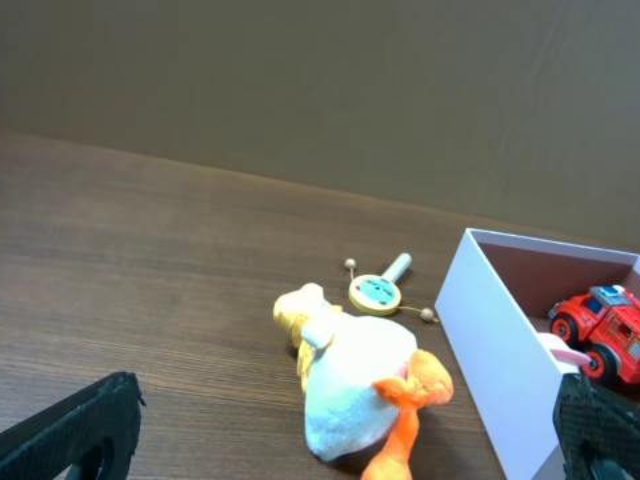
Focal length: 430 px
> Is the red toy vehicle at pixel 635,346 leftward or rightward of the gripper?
Right
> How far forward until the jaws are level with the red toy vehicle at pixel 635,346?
About 207 mm
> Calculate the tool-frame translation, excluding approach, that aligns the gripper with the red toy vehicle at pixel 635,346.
233 mm to the right and 160 mm down
